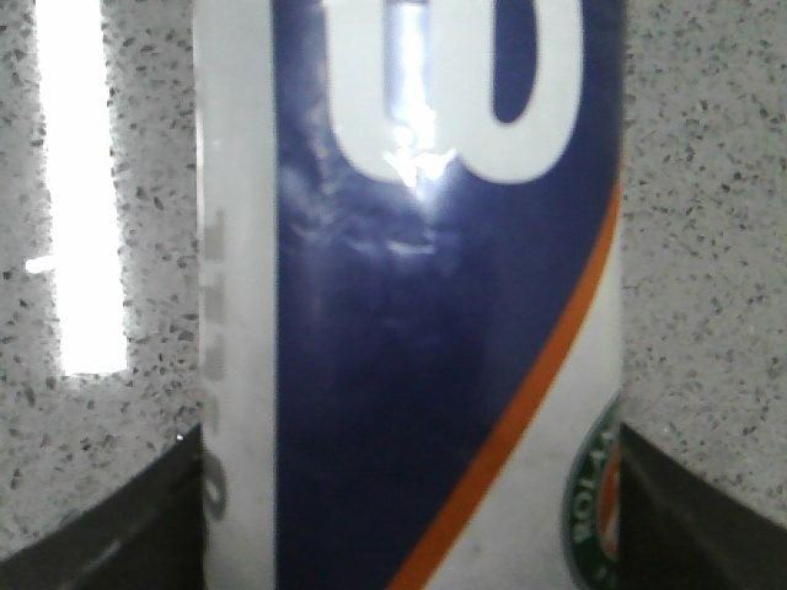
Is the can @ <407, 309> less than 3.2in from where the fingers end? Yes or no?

yes

